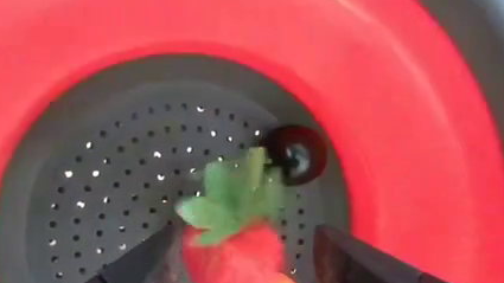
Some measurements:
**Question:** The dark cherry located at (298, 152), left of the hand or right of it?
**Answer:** Confirmed: right.

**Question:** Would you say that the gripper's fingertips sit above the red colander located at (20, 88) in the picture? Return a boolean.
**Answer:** False.

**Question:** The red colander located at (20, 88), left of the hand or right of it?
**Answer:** Confirmed: left.

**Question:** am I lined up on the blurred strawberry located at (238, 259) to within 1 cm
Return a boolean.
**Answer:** false

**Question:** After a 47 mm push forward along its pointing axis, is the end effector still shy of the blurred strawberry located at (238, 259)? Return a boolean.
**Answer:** false

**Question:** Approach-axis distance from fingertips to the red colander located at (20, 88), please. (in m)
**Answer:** I'd say 0.015 m.

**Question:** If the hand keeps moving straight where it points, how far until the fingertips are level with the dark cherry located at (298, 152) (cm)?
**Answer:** Estimated 4.9 cm.

